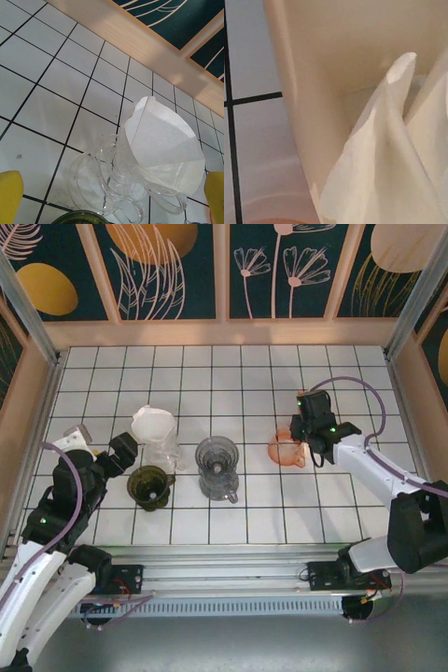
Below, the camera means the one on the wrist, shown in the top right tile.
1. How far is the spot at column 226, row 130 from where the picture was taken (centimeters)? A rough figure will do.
23 cm
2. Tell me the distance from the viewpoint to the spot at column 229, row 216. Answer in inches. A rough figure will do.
8 in
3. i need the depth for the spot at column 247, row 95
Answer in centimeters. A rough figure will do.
24 cm
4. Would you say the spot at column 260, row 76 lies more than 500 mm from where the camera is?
no
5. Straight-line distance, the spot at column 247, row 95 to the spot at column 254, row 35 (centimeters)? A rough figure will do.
4 cm
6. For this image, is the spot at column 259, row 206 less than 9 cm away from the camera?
no
